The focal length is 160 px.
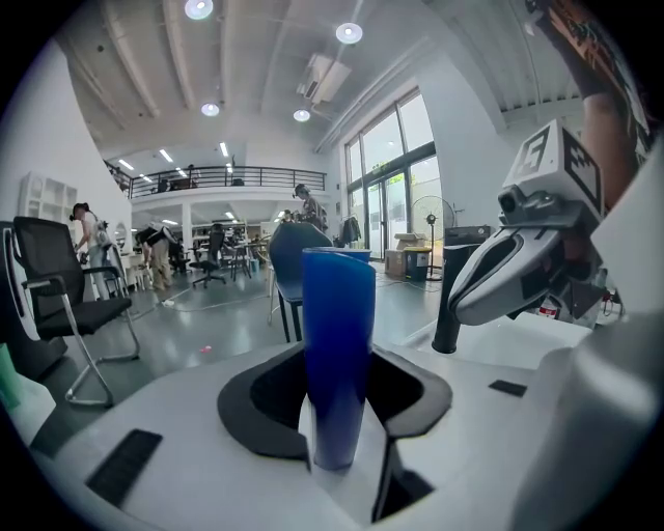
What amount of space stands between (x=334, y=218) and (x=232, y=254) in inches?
154.66

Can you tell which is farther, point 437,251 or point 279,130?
point 279,130

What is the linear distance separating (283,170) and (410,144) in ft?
14.41

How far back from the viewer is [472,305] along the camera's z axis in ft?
0.30

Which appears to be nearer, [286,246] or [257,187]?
[286,246]

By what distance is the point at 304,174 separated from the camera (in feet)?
18.24

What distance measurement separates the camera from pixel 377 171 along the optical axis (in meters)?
4.02

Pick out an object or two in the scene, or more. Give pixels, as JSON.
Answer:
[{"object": "blue bottle", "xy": [337, 341]}]

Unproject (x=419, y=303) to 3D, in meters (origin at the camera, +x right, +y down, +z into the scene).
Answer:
(1.001, 0.448, 1.664)

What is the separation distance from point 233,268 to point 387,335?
127.51 inches

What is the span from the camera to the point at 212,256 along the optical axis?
240.1cm

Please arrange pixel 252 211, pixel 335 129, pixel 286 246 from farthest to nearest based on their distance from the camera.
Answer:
pixel 252 211, pixel 335 129, pixel 286 246

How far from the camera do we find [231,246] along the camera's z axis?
4.75 m

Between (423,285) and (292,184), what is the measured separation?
18.262ft

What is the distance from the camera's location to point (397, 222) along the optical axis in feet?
12.63

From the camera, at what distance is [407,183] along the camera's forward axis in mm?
3300

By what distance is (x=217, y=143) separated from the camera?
415.1 cm

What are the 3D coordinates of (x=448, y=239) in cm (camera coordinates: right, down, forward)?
(157.4, -35.6, 184.9)
